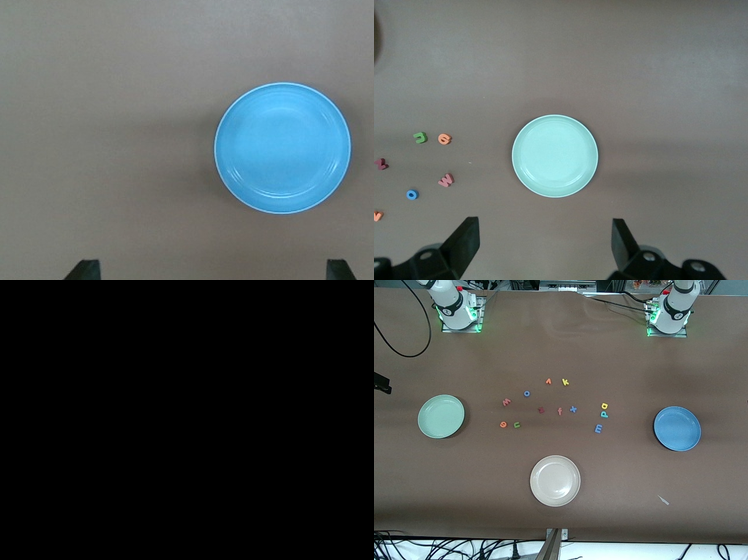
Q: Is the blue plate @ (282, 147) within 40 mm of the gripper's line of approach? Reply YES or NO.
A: NO
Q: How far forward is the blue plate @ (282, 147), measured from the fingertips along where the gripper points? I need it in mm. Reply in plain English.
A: 408 mm forward.
